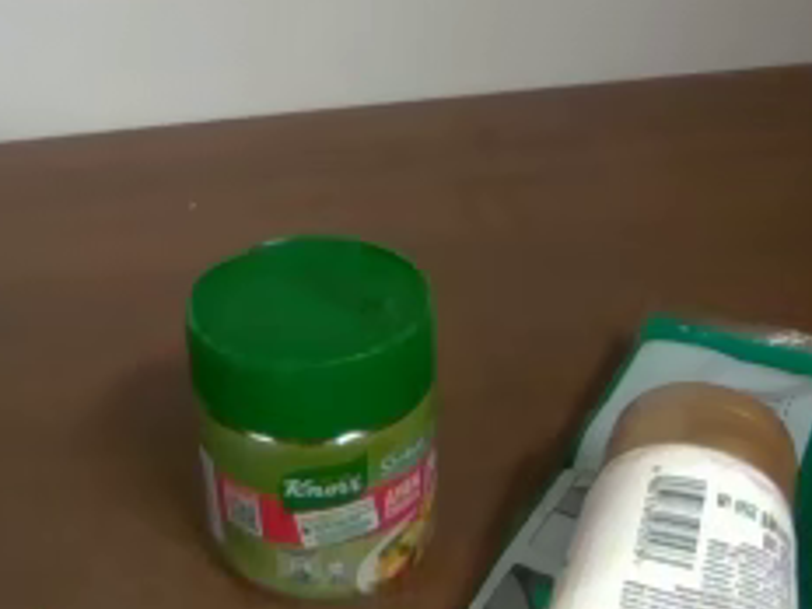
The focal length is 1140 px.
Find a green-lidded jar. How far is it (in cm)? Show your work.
Location: (306, 313)
Edges: (307, 239), (316, 596)
Span in the image = sqrt((316 - 307)**2 + (596 - 239)**2) = 357 px
Actual span ~ 9.8 cm
Depth = focal length * actual span / span in the image = 1140 * 9.8 / 357 = 31.3 cm
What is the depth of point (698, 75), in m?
0.620
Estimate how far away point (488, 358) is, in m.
0.412
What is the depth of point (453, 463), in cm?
36.5
